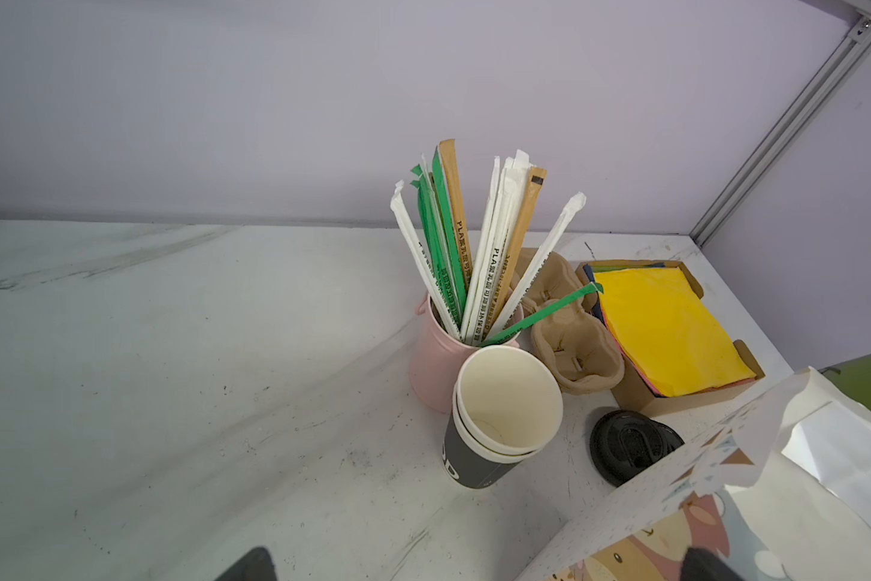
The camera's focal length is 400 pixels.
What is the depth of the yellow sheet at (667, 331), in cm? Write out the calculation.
True size ≈ 19.2 cm
Opposite edges: (621, 269), (708, 387)
Size in pixels = √((708 - 621)² + (387 - 269)²) = 147 px
Depth = focal length · true size / size in pixels = 400 · 19.2 / 147 = 52.2 cm
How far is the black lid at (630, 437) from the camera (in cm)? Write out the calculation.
True size ≈ 8.8 cm
Opposite edges: (594, 462), (656, 421)
Size in pixels = √((656 - 594)² + (462 - 421)²) = 74 px
Depth = focal length · true size / size in pixels = 400 · 8.8 / 74 = 47.6 cm
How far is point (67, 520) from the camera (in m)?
0.296
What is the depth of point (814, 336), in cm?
69.6
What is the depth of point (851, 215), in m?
0.638
